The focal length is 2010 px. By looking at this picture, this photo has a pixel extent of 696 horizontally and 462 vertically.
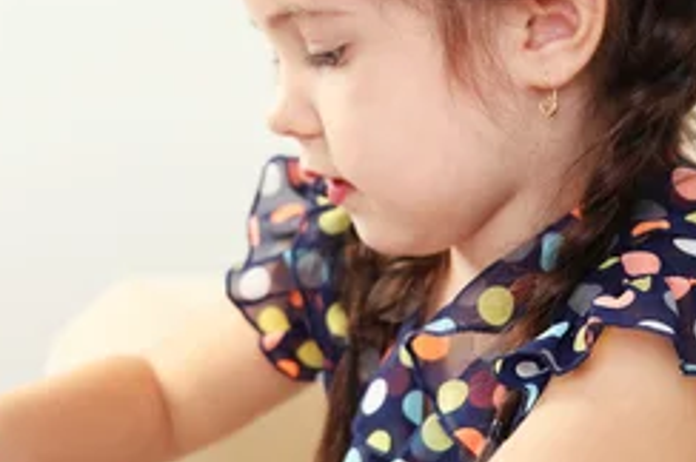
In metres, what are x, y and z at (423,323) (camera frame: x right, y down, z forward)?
(0.04, 0.04, 0.98)

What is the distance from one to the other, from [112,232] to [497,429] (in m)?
1.25

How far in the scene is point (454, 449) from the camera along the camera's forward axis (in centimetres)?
89

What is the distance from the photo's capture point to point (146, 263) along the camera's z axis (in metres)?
2.11

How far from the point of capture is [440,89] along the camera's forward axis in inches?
33.7

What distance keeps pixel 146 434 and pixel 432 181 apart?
0.26m

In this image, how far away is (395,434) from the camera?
93cm

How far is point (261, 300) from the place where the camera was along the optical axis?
1.05m

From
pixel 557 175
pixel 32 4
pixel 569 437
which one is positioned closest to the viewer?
pixel 569 437

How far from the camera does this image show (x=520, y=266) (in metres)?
0.89

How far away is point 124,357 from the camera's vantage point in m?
1.07

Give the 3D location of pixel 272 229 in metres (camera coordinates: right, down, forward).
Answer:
(-0.04, 0.00, 1.06)

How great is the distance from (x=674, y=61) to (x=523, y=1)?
73 millimetres

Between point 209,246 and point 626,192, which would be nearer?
point 626,192

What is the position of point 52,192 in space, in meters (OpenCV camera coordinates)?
(-0.30, -0.04, 2.01)

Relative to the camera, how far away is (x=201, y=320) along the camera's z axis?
3.58 ft

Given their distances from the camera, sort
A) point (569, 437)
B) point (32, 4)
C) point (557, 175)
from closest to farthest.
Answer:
point (569, 437) < point (557, 175) < point (32, 4)

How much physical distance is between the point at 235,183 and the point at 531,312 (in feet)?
4.33

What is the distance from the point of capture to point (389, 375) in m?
0.94

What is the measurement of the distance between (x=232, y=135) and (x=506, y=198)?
4.14 feet

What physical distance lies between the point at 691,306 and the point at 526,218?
0.45 ft

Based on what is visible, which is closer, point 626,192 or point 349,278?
point 626,192

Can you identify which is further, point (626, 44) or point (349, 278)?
point (349, 278)
